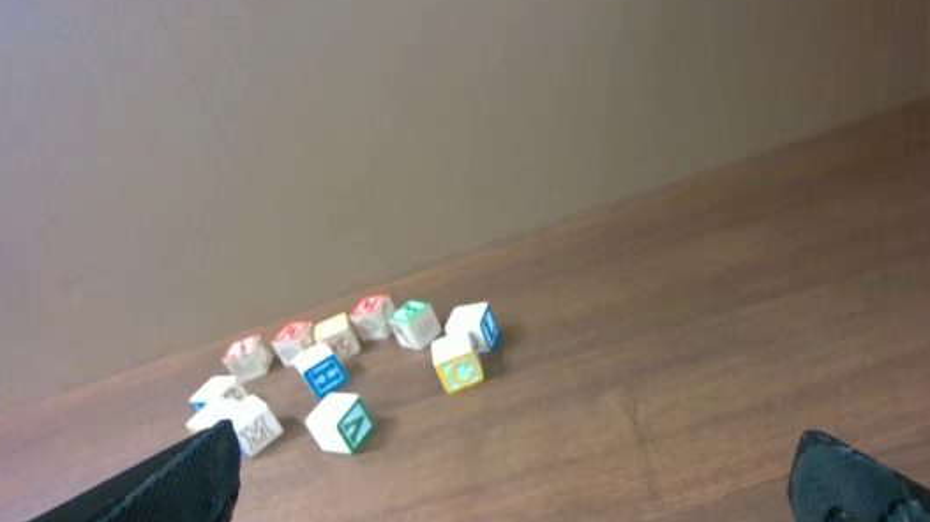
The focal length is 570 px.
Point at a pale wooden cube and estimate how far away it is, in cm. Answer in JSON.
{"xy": [373, 309], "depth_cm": 52.8}
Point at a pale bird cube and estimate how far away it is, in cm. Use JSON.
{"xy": [472, 320], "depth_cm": 45.3}
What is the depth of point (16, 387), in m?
0.667
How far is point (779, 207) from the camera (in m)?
0.513
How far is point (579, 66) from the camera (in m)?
0.573
